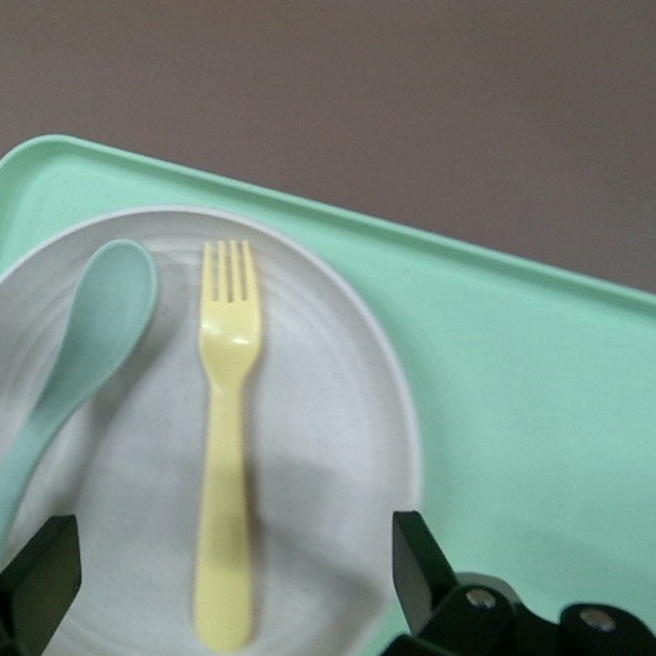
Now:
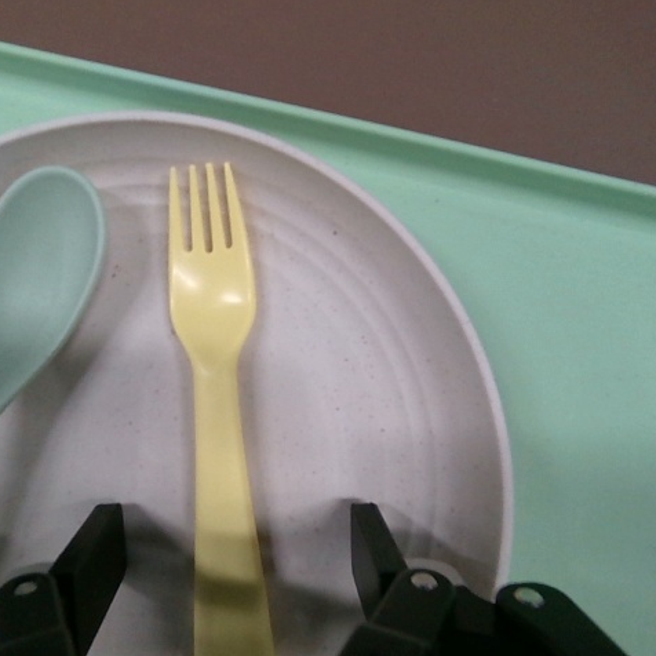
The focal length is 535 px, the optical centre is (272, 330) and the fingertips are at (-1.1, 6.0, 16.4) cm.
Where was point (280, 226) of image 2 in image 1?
[282, 287]
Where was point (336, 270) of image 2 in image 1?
[321, 323]
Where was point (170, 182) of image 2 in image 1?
[204, 251]
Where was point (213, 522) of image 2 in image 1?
[215, 495]
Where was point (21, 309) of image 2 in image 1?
[98, 333]
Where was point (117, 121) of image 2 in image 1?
[169, 211]
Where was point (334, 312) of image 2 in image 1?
[317, 353]
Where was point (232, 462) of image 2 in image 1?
[232, 455]
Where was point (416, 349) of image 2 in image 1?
[371, 387]
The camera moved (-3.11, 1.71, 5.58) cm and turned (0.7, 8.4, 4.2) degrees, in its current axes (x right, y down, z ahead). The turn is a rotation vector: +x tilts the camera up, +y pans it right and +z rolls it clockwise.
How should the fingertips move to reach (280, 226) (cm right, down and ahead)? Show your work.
Match in image 1: (282, 287)
Lens distortion: small
Corrected for the turn = (282, 287) rotated by (-0.7, -8.4, -4.2) degrees = (200, 296)
Shift in x = 200 - 280 = -80 px
Pixels from centre = 200 - 272 = -72 px
Depth = (focal length * move right - pixels from centre * move ahead) / shift = (535 * (-3.11) - (-72) * 5.58) / (-80) = (-1663.85 - (-401.76)) / (-80) = -1262.09 / (-80) = 15.8 cm
Right of the camera = (x - centre x) * depth / focal length = (280 - 272) * 15.8 / 535 = 0.2 cm
Down from the camera = (y - centre y) * depth / focal length = (226 - 330) * 15.8 / 535 = -3.1 cm
From the fingertips = (right, down, depth) - fingertips = (0.2, -3.1, 15.8) - (-1.1, 6.0, 16.4) = (1.3, -9.1, -0.6) cm
Between the fingers? no
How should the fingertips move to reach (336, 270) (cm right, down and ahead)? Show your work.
Match in image 1: (321, 323)
Lens distortion: small
Corrected for the turn = (321, 323) rotated by (-0.7, -8.4, -4.2) degrees = (242, 329)
Shift in x = 242 - 336 = -94 px
Pixels from centre = 242 - 272 = -30 px
Depth = (focal length * move right - pixels from centre * move ahead) / shift = (535 * (-3.11) - (-30) * 5.58) / (-94) = (-1663.85 - (-167.4)) / (-94) = -1496.45 / (-94) = 15.9 cm
Right of the camera = (x - centre x) * depth / focal length = (336 - 272) * 15.9 / 535 = 1.9 cm
Down from the camera = (y - centre y) * depth / focal length = (270 - 330) * 15.9 / 535 = -1.8 cm
From the fingertips = (right, down, depth) - fingertips = (1.9, -1.8, 15.9) - (-1.1, 6.0, 16.4) = (3.0, -7.8, -0.5) cm
Between the fingers? no
